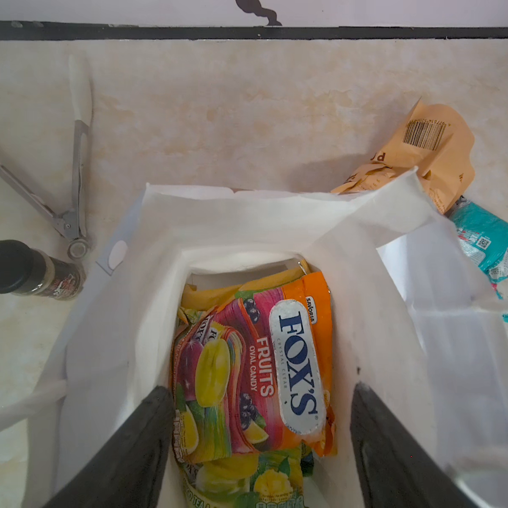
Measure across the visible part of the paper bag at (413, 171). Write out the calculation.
Actual size ≈ 11.8 cm
Edge pixels: (385, 144), (450, 206)
Apparent size = √((450 - 385)² + (206 - 144)²) = 90 px
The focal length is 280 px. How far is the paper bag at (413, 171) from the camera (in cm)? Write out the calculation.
Distance = focal length · actual size / apparent size = 280 · 11.8 / 90 = 36.7 cm
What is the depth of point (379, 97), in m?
0.447
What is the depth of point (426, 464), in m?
0.062
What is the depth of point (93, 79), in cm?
38.5
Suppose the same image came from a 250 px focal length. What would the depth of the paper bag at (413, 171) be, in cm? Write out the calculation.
Distance = focal length · actual size / apparent size = 250 · 11.8 / 90 = 32.8 cm
